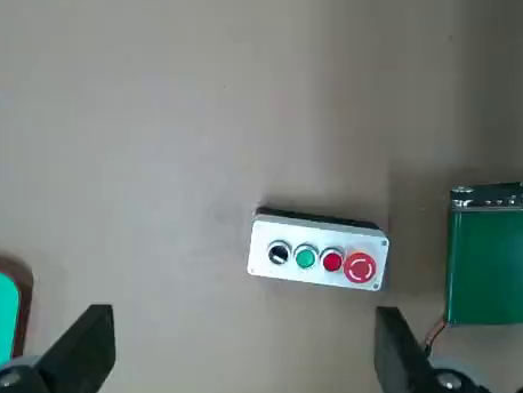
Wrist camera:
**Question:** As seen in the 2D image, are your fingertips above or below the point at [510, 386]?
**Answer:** Above.

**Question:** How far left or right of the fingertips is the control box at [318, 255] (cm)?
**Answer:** Right 5.9 cm.

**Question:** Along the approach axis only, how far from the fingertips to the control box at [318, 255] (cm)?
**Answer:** 38.2 cm.

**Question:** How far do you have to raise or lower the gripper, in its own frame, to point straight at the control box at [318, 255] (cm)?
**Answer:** Down 10.4 cm.

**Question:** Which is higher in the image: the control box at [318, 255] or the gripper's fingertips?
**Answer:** The control box at [318, 255].

